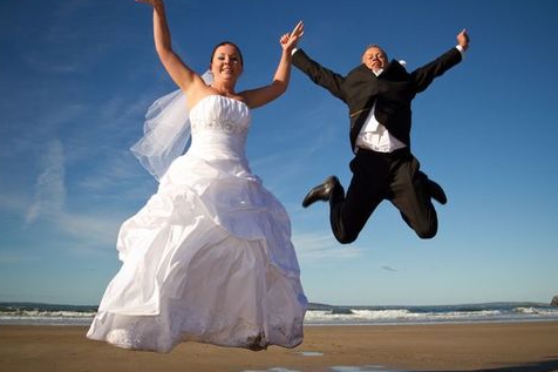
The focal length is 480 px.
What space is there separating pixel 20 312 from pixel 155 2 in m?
25.6

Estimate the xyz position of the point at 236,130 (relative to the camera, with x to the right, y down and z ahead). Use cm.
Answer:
(-45, -58, 508)

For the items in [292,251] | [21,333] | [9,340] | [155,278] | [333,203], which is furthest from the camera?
[21,333]

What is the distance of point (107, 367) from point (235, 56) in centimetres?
447

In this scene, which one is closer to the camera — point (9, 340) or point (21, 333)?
point (9, 340)

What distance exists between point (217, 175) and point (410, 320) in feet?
65.0

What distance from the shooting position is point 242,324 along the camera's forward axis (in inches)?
175

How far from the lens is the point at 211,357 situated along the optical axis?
7.93m

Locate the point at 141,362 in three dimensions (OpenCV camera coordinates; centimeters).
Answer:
(-201, 258, 717)

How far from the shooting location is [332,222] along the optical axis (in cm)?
627

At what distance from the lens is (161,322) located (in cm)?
408

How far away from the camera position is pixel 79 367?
6.67 m

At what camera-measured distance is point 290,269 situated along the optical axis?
15.4 feet

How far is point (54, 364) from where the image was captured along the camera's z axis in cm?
706

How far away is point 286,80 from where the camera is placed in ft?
19.9

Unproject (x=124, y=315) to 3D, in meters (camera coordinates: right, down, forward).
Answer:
(-1.29, 1.08, 4.11)

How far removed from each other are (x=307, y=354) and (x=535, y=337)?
6.73m

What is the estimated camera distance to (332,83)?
655 centimetres

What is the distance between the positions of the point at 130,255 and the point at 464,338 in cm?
989

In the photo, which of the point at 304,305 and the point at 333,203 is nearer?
the point at 304,305

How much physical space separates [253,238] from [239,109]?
4.72 feet

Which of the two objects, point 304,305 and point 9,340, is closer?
point 304,305

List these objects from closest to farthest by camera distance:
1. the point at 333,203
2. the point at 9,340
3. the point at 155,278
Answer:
the point at 155,278, the point at 333,203, the point at 9,340
